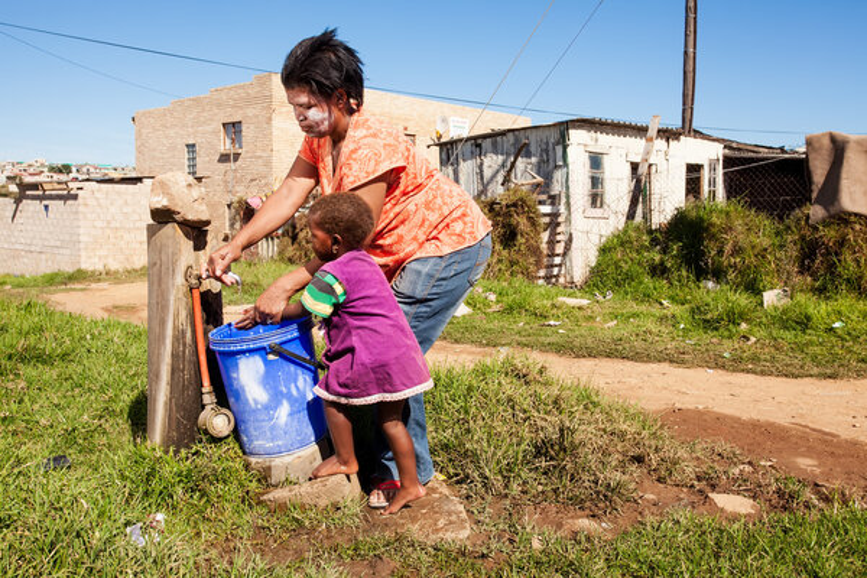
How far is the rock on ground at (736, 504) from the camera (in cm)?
296.5
